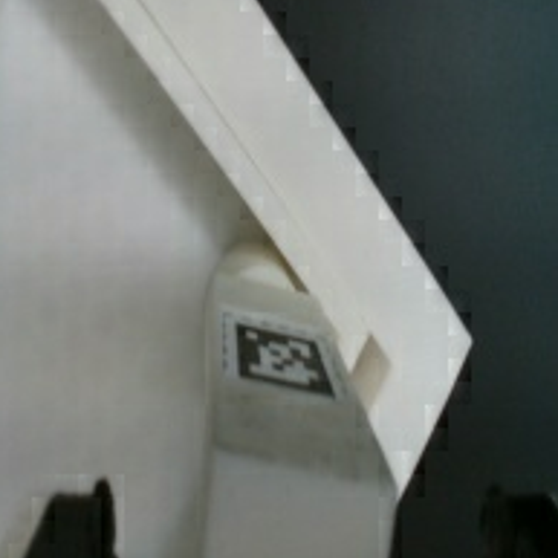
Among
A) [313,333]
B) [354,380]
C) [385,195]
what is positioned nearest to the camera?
[313,333]

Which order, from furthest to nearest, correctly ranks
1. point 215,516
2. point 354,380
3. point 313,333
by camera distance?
1. point 354,380
2. point 313,333
3. point 215,516

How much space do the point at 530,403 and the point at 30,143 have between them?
0.644 ft

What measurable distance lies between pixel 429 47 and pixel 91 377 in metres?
0.137

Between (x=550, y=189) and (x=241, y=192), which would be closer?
(x=241, y=192)

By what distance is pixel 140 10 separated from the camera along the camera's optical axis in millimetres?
123

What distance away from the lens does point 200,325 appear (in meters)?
0.163

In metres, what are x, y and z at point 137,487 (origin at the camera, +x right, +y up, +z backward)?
(-0.052, -0.043, -0.166)

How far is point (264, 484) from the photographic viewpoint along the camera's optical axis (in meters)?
0.075

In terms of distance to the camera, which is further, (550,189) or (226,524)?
(550,189)

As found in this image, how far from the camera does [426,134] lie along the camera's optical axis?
6.68 inches

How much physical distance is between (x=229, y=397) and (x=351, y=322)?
0.217ft

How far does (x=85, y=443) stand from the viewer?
0.528ft

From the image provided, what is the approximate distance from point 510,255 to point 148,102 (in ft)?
0.458

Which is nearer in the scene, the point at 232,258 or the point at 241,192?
the point at 241,192

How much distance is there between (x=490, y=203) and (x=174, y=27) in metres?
0.123

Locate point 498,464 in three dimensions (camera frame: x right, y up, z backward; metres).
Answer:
(0.091, -0.043, -0.192)

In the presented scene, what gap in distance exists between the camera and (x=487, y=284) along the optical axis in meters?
0.181

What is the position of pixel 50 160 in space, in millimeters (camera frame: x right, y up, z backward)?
(-75, 22, -148)

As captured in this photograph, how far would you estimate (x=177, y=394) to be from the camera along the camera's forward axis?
6.47 inches

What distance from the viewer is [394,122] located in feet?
0.548

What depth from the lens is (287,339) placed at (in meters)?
0.112

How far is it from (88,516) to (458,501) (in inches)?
6.26
